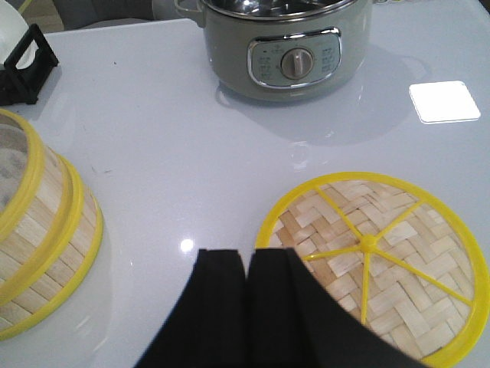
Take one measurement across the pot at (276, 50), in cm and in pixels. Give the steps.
Actual size ~ 21.9 cm
Edges: (207, 50), (364, 50)
Size in the image = 364 - 207 = 157 px
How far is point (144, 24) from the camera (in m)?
0.761
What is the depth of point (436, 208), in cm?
39.9
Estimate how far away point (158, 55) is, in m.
0.683
